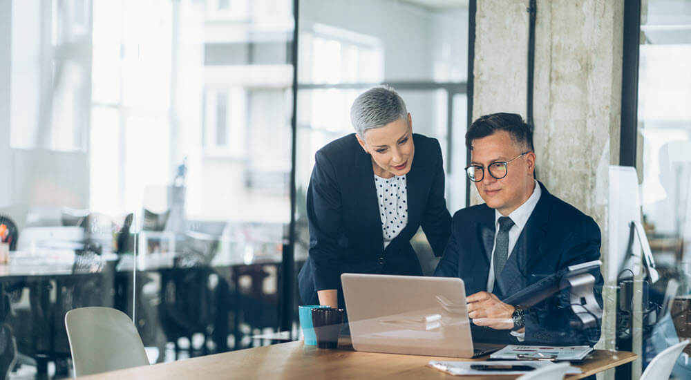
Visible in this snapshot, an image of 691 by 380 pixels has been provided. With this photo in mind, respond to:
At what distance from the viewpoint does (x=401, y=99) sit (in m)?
4.66

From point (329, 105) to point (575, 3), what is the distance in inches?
64.1

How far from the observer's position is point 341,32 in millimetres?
5363

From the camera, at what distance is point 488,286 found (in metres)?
4.08

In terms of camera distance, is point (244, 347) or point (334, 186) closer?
point (334, 186)

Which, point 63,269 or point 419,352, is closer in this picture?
point 419,352

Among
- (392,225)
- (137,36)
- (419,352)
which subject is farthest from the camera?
(137,36)

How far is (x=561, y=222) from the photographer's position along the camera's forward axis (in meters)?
4.05

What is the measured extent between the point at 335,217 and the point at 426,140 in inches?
26.3

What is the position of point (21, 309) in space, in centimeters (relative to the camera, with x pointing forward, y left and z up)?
(481, 192, -71)

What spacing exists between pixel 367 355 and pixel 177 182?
292 centimetres

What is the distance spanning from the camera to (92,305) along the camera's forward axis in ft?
16.6

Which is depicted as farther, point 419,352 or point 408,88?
point 408,88

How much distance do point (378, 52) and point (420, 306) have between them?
2398mm

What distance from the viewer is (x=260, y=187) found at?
5.95 m

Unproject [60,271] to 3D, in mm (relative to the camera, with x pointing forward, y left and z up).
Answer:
(4949, 1743, -501)

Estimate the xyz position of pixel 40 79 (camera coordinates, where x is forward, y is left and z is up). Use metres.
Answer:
(4.91, 1.85, 0.67)

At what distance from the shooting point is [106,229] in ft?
16.9

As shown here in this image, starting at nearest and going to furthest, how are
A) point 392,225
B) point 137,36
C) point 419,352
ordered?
point 419,352
point 392,225
point 137,36

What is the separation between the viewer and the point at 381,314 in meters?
3.04

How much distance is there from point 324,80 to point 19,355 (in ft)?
8.35

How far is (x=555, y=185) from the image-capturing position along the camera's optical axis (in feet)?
14.1

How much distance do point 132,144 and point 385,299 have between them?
282 cm
